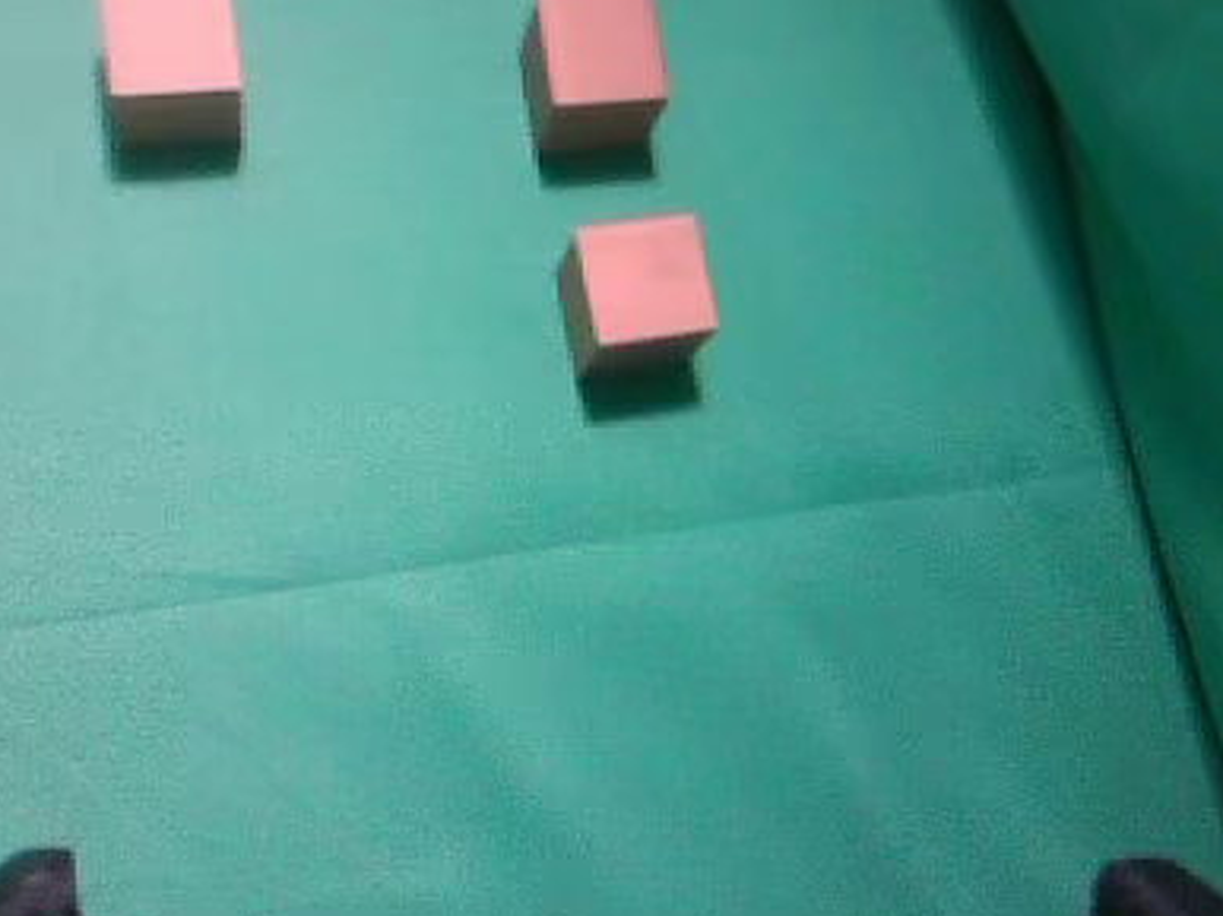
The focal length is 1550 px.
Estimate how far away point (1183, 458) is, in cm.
40.4
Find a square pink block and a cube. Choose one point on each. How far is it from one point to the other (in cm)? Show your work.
Square pink block: pixel (172, 39), depth ≈ 36.4 cm
Cube: pixel (632, 277), depth ≈ 37.4 cm
Offset in the image plane ≈ 12.0 cm
Depth offset = 37.4 − 36.4 = 1.0 cm
Total distance = √(offset in the image plane² + depth offset²) = √(12.0² + 1.0²) = 12.0 cm
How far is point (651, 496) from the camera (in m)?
0.391
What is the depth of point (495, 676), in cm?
37.5
